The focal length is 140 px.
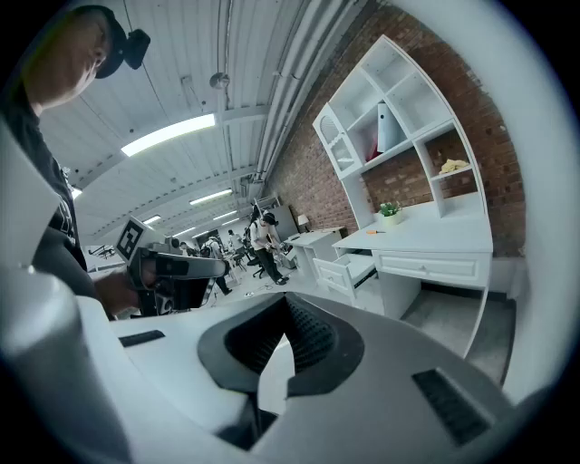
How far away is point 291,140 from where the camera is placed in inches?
85.60

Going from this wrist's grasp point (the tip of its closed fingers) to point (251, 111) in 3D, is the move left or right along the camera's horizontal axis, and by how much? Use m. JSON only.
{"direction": "left", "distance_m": 0.517}

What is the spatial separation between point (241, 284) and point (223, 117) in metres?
3.61

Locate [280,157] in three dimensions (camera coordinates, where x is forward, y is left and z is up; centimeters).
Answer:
(281.0, 13.5, 155.6)

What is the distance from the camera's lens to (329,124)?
1031mm

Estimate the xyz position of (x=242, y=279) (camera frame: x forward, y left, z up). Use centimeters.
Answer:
(375.4, 129.2, -151.3)

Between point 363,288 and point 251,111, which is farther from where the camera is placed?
point 251,111

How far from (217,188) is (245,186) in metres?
0.84

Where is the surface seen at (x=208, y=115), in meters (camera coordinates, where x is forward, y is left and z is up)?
(1.165, 0.882, 1.277)

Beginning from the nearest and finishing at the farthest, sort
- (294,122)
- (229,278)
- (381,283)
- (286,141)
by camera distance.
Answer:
(381,283)
(294,122)
(286,141)
(229,278)

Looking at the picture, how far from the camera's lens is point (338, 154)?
111.1cm

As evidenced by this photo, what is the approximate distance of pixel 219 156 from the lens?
2.56 meters

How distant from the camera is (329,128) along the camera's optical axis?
1.05 meters

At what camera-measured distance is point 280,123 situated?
179.2 cm

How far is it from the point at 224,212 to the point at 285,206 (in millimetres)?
2482

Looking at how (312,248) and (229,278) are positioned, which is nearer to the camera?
(312,248)

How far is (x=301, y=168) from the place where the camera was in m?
2.27

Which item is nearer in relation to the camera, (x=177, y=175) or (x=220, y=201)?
(x=177, y=175)

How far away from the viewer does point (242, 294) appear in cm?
272.0

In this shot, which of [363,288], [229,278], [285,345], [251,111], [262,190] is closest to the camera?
[363,288]

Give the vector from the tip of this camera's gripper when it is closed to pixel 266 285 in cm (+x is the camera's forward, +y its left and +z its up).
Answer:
(267.5, 41.5, -117.1)

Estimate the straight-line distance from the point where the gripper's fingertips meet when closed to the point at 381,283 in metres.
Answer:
0.97

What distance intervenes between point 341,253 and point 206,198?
362.3 cm

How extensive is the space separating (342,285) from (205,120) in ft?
6.94

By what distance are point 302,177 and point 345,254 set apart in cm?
170.6

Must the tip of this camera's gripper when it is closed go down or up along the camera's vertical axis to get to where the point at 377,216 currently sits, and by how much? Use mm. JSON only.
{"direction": "up", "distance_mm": 171}

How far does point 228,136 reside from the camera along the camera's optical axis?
6.900ft
